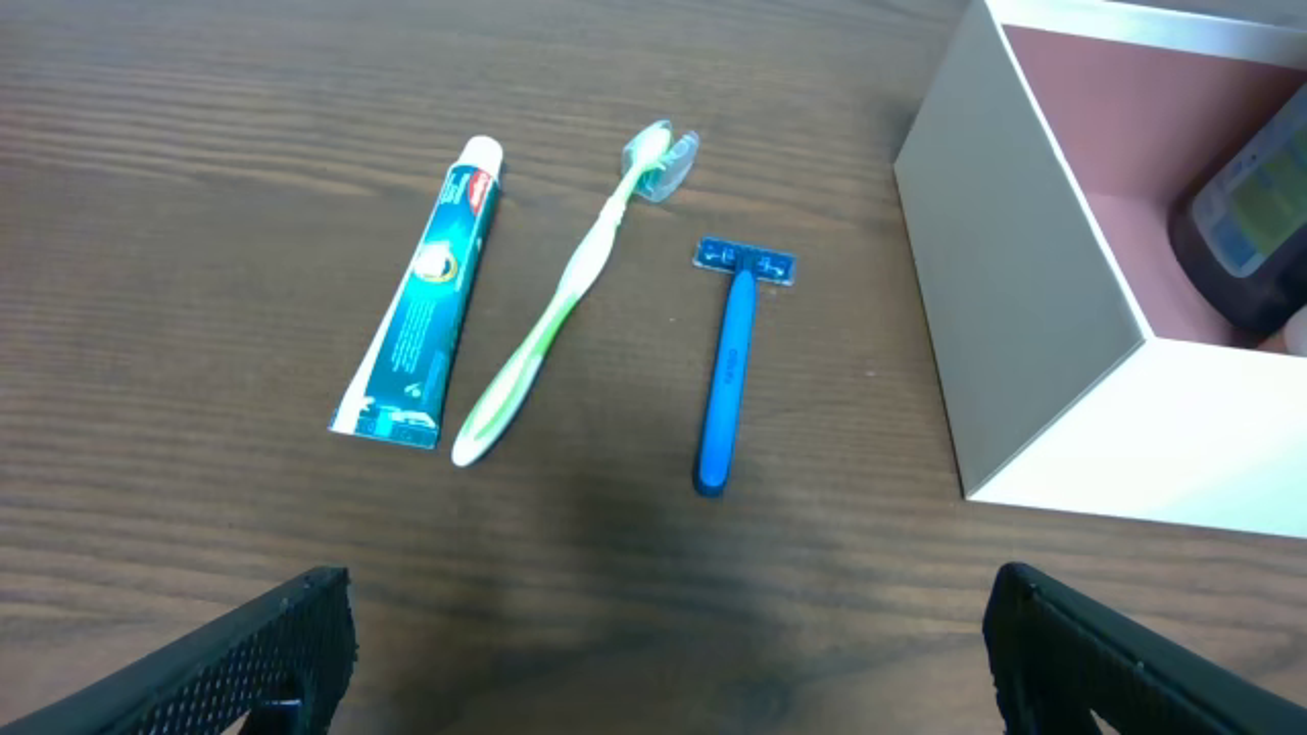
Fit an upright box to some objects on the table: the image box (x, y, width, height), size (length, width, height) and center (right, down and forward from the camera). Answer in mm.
1. blue toothpaste tube: [329, 137, 173, 312], [140, 34, 20], [-78, -35, 256] mm
2. green white toothbrush: [451, 120, 247, 348], [182, 26, 18], [-29, -39, 266] mm

